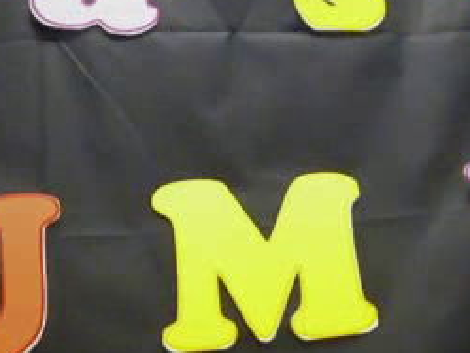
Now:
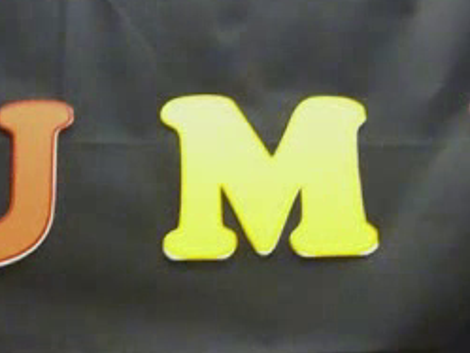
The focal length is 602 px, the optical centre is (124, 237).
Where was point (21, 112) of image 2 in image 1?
[6, 206]
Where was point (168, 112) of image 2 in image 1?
[159, 199]
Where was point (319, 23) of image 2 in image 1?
[307, 93]
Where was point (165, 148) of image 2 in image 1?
[158, 238]
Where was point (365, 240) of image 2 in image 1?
[364, 318]
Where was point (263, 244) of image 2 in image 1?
[263, 331]
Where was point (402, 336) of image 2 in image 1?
out of view
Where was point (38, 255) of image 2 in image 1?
out of view
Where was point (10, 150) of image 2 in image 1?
out of view
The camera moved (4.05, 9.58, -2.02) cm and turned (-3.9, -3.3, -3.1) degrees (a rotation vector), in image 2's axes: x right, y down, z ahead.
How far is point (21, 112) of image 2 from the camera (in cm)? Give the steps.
Match in image 1: (6, 206)
Lens distortion: too large to triangulate
Depth by eye: about 89.3 cm
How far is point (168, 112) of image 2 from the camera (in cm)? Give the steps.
Match in image 1: (159, 199)
Lens distortion: too large to triangulate
Depth by eye: about 88.4 cm
